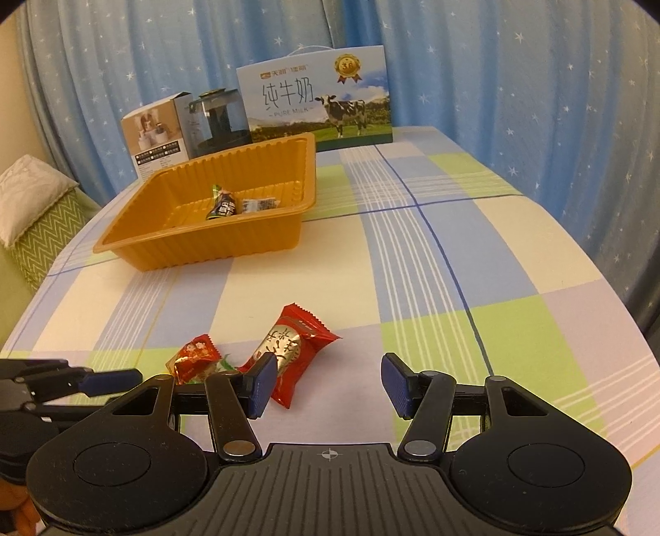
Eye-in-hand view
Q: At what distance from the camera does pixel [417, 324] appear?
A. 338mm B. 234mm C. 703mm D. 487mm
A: B. 234mm
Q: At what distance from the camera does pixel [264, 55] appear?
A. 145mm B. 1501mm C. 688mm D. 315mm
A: C. 688mm
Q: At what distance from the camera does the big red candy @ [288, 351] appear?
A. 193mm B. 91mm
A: A. 193mm
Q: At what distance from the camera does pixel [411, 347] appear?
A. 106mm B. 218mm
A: B. 218mm
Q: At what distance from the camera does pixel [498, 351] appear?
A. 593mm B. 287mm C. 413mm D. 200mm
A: D. 200mm
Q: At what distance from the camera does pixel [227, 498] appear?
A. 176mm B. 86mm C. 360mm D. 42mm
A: D. 42mm
